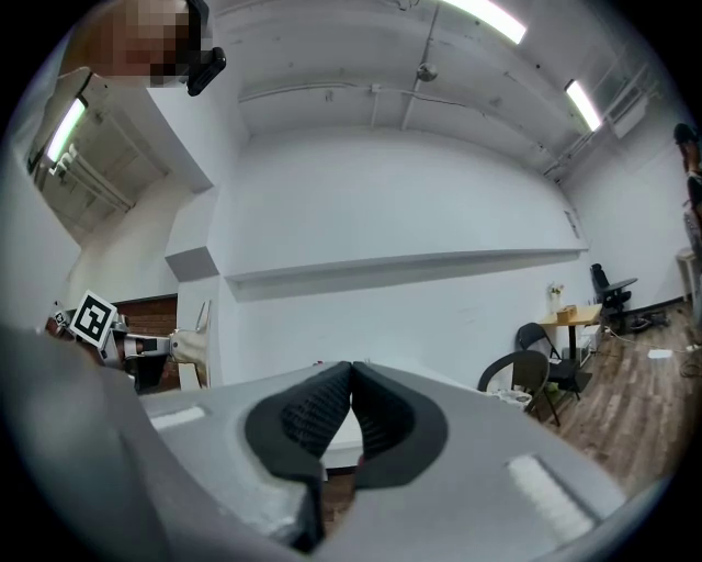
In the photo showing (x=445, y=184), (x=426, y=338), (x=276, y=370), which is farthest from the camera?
(x=445, y=184)

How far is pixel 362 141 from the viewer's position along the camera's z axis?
135.5 cm

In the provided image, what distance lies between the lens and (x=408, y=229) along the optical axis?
108.8cm

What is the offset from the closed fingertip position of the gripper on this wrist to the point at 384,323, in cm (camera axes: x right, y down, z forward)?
(21.7, 24.0, 96.7)

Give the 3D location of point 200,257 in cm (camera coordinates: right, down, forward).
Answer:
(-95.1, -13.7, 80.9)

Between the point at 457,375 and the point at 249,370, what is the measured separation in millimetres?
1479

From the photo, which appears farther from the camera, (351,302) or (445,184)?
(445,184)

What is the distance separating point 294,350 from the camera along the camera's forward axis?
99.2cm

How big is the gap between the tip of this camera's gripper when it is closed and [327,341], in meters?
0.992

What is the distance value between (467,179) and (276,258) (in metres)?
1.883

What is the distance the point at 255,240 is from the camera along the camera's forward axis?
100.1 centimetres

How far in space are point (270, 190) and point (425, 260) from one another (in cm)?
131.8

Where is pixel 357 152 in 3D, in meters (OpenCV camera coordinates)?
(0.036, -1.166, 1.296)

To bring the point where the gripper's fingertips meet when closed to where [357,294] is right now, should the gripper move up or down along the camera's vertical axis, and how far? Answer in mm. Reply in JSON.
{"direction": "down", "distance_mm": 50}

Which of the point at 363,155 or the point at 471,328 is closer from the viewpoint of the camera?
the point at 471,328

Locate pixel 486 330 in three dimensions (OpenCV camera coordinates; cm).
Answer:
(108.2, 41.8, 109.8)

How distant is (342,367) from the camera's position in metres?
0.103

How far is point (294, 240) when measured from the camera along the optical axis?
1015 millimetres

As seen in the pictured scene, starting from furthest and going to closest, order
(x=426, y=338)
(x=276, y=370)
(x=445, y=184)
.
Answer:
(x=445, y=184) → (x=426, y=338) → (x=276, y=370)

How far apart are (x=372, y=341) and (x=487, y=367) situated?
1.002 m

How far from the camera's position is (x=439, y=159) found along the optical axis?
1.365 metres

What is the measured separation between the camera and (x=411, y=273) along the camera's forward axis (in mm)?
1179

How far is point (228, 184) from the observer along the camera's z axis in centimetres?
103.4

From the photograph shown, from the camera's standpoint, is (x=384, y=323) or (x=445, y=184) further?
(x=445, y=184)

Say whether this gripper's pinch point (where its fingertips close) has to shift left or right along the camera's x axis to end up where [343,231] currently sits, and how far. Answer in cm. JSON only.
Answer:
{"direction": "left", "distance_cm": 5.3}

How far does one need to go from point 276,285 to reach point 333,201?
72.2 cm

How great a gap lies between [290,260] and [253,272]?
251mm
